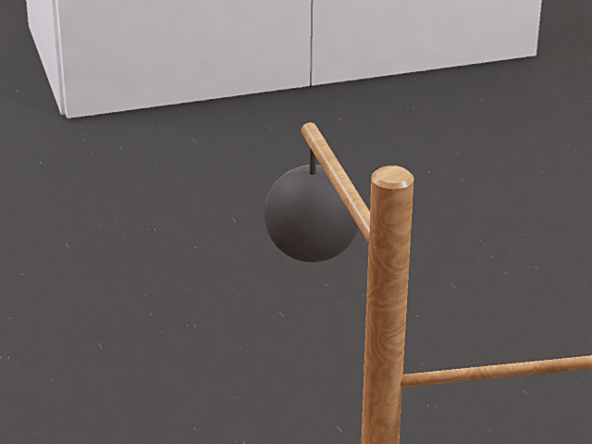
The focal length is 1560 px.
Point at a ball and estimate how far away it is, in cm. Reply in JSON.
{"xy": [308, 216], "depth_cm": 85.8}
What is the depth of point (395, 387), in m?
0.80
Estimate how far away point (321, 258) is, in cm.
87.5
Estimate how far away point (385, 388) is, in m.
0.80
